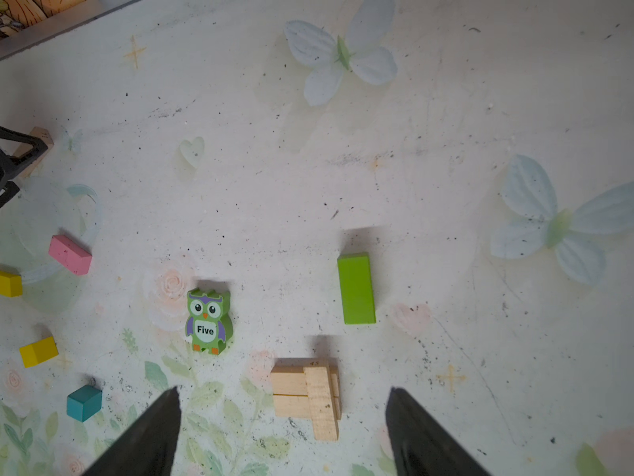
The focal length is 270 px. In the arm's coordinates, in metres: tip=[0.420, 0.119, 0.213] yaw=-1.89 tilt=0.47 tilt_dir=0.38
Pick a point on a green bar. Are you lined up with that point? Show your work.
Green bar: at (358, 306)
Where the gripper would land: (338, 280)
Offset right in the picture ≈ 0.022 m
Offset up in the picture ≈ -0.015 m
Picture right, in the arm's axes = (cos(yaw), sin(yaw)) = (cos(-1.89), sin(-1.89)) = (-0.314, -0.949)
Picture up, in the arm's axes = (-sin(yaw), cos(yaw)) = (0.949, -0.314)
Move = offset right × picture right + offset up × picture up = 0.022 × (-0.314, -0.949) + (-0.015) × (0.949, -0.314) = (-0.021, -0.016) m
Goal = tip + move = (0.420, 0.119) + (-0.021, -0.016) = (0.399, 0.103) m
Distance to move = √((-0.021)² + (-0.016)²) = 0.026 m
Lined up (within 0.02 m)? 0.026 ≥ 0.02, so no
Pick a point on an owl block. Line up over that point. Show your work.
Owl block: at (210, 326)
Where the gripper would land: (338, 280)
Offset right in the picture ≈ -0.144 m
Offset up in the picture ≈ -0.055 m
Picture right, in the arm's axes = (cos(yaw), sin(yaw)) = (cos(-1.89), sin(-1.89)) = (-0.314, -0.949)
Picture up, in the arm's axes = (-sin(yaw), cos(yaw)) = (0.949, -0.314)
Move = offset right × picture right + offset up × picture up = -0.144 × (-0.314, -0.949) + (-0.055) × (0.949, -0.314) = (-0.007, 0.154) m
Goal = tip + move = (0.420, 0.119) + (-0.007, 0.154) = (0.413, 0.273) m
Distance to move = √((-0.007)² + 0.154²) = 0.154 m
Lined up before moving (within 0.02 m)? 0.154 ≥ 0.02, so no
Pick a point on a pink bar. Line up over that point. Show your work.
Pink bar: at (65, 252)
Where the gripper would land: (338, 280)
Offset right in the picture ≈ -0.373 m
Offset up in the picture ≈ 0.019 m
Picture right, in the arm's axes = (cos(yaw), sin(yaw)) = (cos(-1.89), sin(-1.89)) = (-0.314, -0.949)
Picture up, in the arm's axes = (-sin(yaw), cos(yaw)) = (0.949, -0.314)
Move = offset right × picture right + offset up × picture up = -0.373 × (-0.314, -0.949) + 0.019 × (0.949, -0.314) = (0.135, 0.348) m
Goal = tip + move = (0.420, 0.119) + (0.135, 0.348) = (0.555, 0.467) m
Distance to move = √(0.135² + 0.348²) = 0.373 m
Lined up before moving (within 0.02 m)? 0.373 ≥ 0.02, so no
